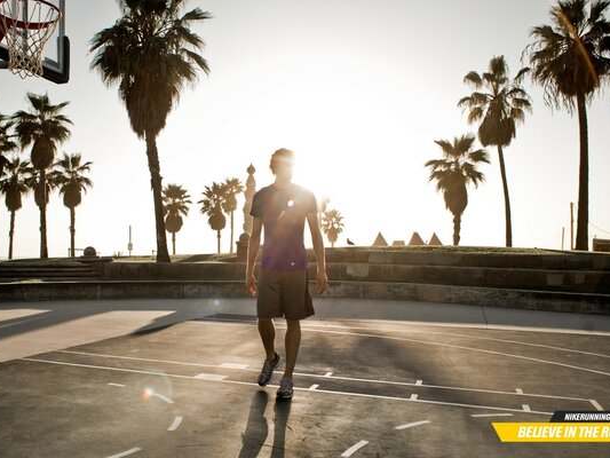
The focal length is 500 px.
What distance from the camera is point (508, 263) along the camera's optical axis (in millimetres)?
18895

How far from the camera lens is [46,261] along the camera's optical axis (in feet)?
89.3

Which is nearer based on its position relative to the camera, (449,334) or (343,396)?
(343,396)

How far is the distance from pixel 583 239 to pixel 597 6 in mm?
10401

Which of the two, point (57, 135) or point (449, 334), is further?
point (57, 135)

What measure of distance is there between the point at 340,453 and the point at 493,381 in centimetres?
273

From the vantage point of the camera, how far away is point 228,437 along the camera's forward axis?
351 centimetres

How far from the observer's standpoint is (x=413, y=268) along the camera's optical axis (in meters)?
17.5

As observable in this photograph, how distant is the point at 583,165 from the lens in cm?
2134

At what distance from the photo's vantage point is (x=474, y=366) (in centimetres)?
607

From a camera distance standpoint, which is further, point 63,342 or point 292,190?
point 63,342

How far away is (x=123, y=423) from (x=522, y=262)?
690 inches

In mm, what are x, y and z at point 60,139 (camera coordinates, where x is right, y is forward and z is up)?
(-17703, 35946, 6491)

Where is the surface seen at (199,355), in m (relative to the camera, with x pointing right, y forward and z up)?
(-1.35, 6.42, -1.62)

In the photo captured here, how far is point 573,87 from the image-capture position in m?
22.6

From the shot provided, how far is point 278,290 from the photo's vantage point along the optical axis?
15.1 ft

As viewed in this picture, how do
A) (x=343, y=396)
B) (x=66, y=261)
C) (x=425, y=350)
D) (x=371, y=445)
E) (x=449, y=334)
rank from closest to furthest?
(x=371, y=445) → (x=343, y=396) → (x=425, y=350) → (x=449, y=334) → (x=66, y=261)

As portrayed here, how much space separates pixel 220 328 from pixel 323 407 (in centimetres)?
480

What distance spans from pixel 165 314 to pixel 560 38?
2178 cm

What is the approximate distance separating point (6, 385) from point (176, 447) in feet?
8.29

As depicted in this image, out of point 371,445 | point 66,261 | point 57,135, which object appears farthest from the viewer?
point 57,135

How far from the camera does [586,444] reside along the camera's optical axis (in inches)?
142

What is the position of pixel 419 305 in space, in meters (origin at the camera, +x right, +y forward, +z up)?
(2.97, 13.22, -1.98)
